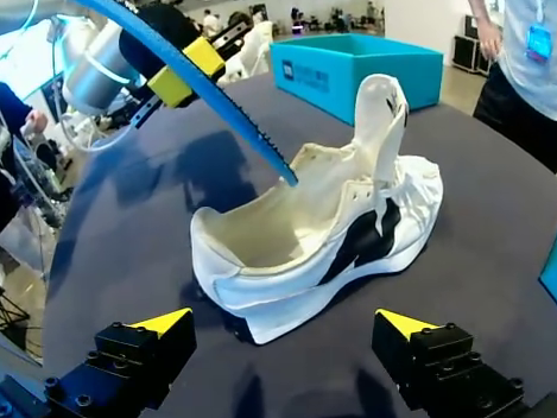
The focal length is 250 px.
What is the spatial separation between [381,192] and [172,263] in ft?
0.809

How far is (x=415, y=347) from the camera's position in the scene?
0.067 m

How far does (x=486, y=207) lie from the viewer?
0.863ft

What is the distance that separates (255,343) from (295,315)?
0.047m

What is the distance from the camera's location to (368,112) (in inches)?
7.33

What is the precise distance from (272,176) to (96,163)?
55.9 cm

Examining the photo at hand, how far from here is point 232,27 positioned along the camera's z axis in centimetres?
17.9

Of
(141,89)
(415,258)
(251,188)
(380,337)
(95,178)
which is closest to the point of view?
(380,337)

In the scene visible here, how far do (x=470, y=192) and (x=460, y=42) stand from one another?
16.998ft

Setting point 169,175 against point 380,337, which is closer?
point 380,337

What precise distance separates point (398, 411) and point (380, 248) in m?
0.146

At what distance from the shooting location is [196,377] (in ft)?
0.601

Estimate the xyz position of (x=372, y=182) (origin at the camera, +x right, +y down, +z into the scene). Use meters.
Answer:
(0.070, -0.021, 0.178)

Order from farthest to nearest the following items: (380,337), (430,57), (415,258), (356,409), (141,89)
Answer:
(430,57), (415,258), (141,89), (356,409), (380,337)

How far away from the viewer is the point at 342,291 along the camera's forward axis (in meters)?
0.226

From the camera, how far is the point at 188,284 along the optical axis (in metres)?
0.259

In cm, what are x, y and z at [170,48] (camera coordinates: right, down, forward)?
(-4.4, -6.6, 8.0)

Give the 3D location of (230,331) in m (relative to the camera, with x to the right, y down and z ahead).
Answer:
(-0.046, 0.116, 0.214)

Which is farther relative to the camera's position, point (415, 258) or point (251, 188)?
point (251, 188)

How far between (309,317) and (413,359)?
0.149 m

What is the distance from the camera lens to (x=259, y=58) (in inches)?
73.28

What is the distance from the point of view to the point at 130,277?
27.6cm

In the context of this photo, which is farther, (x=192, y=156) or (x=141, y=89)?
(x=192, y=156)
